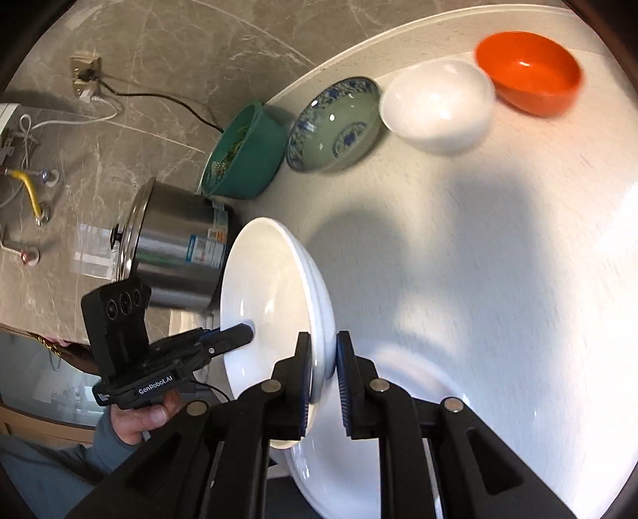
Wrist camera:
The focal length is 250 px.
**Is a steel pot in the frame? True or false?**
true

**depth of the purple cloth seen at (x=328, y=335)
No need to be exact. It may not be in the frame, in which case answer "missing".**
missing

**Is there a plate in this image? True or false?**
true

